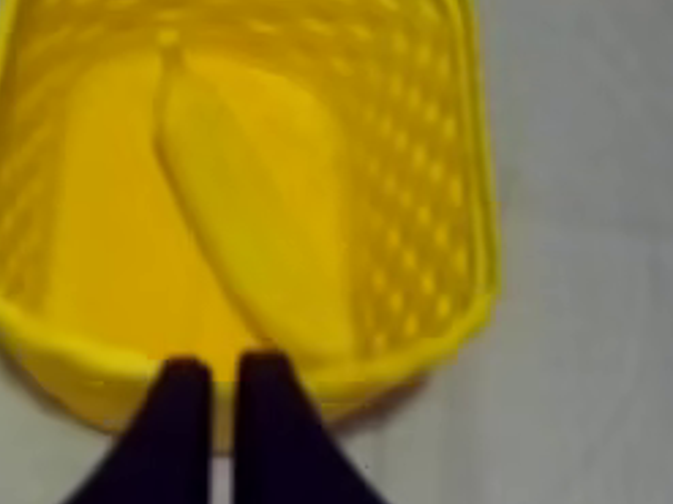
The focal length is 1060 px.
What's the distance from my viewpoint to the surface at (418, 23) in centimetres? Don't use digits.
Answer: Forty-four centimetres.
Work out how far the yellow banana at pixel (246, 216) is from the camera's viewpoint. Give it in centimetres. Don't use digits. Write "unknown" for anything that's not in the picture.
Answer: Forty-six centimetres.
Between the yellow basket at pixel (410, 93) and the surface at (660, 14), what's closest to the camera? Write "unknown" for anything that's not in the picture.
Answer: The yellow basket at pixel (410, 93).
